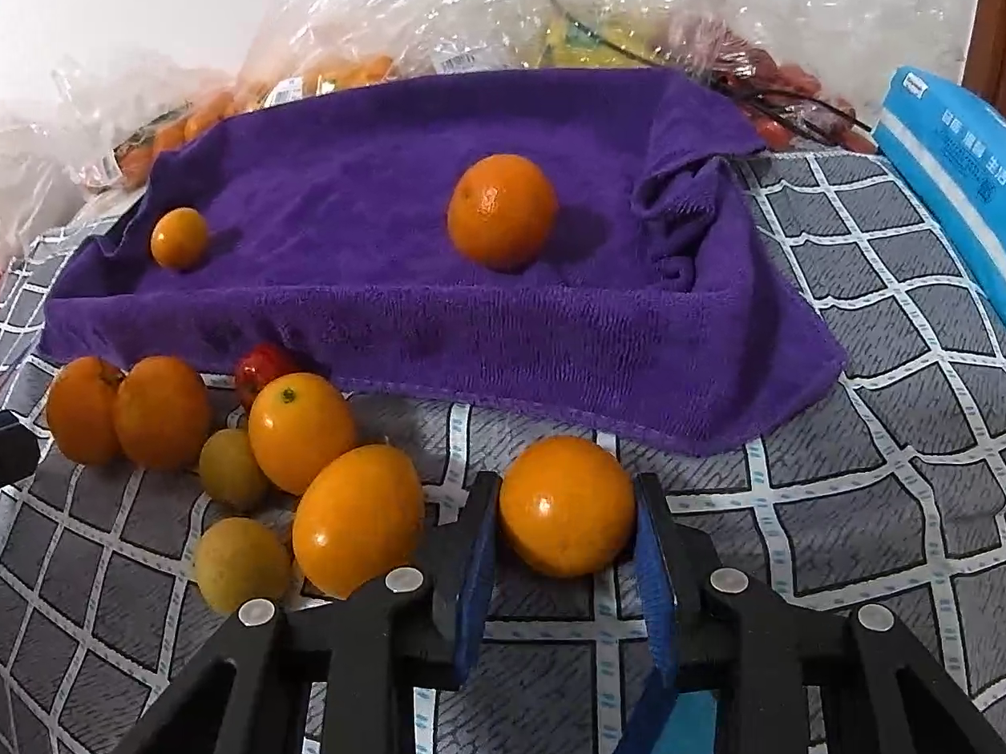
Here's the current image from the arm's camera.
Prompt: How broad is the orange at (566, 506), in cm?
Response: 3 cm

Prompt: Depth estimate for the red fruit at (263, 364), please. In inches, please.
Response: 5 in

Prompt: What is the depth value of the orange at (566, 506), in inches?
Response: 4 in

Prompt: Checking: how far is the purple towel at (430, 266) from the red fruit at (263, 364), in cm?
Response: 8 cm

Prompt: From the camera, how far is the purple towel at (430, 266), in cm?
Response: 19 cm

